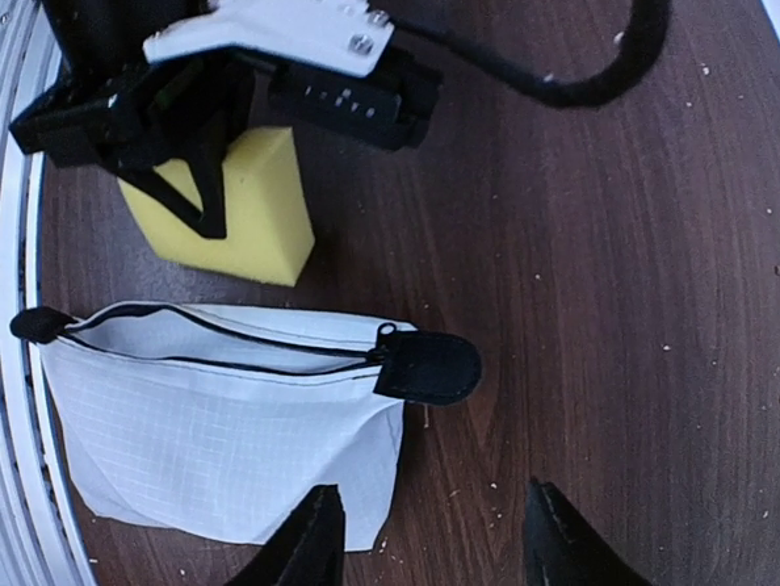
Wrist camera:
The gripper, to aim squarely at the yellow sponge block, must move in the image up.
Lining my fingers up with the white pouch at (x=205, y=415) takes a sideways move of 0.10m to the left.
Relative to the gripper, the yellow sponge block is on the left.
